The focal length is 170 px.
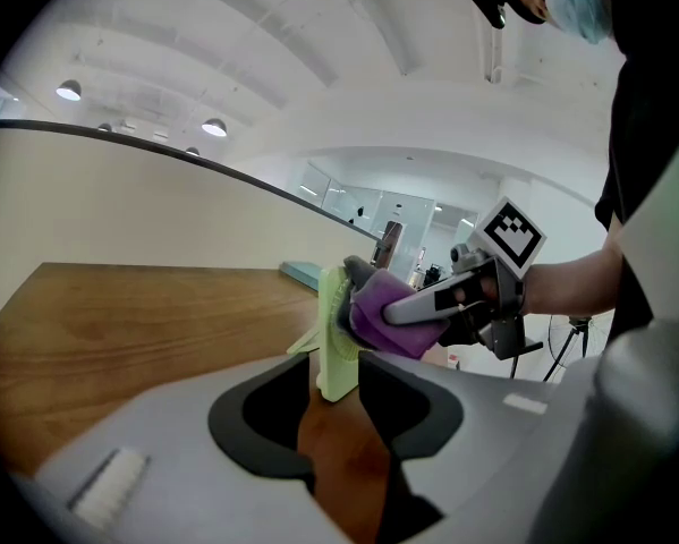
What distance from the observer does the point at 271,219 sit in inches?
20.65

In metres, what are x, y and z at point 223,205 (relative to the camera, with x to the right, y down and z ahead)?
(-0.307, -0.176, 0.386)

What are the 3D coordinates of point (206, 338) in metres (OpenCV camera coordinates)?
(-0.188, 0.095, 0.198)

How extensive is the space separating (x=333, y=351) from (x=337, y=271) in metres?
0.09

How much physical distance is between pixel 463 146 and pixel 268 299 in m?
2.17

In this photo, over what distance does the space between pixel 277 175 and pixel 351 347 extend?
3875 mm

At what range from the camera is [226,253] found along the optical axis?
43.9cm

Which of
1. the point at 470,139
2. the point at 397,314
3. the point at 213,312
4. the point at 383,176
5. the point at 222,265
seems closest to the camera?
the point at 397,314

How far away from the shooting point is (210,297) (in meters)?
0.29

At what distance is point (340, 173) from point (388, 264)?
3.27 meters

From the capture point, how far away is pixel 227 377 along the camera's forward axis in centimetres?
6.7

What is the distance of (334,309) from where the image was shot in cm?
18.9

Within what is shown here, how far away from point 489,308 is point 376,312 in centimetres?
12.1

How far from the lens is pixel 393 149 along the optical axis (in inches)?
68.81

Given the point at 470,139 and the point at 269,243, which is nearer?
the point at 269,243

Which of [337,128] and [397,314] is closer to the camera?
[397,314]

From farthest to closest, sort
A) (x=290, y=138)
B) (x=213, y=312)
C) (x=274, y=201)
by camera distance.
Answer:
1. (x=290, y=138)
2. (x=274, y=201)
3. (x=213, y=312)

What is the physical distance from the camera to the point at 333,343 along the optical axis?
0.18 meters

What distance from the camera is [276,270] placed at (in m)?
0.60

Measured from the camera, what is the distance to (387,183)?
3.54 m

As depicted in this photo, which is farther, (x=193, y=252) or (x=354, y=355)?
(x=193, y=252)

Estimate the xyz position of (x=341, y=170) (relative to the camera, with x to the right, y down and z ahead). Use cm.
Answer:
(5.9, -259.0, 396.9)

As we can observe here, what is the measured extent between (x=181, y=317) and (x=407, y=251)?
12.304ft
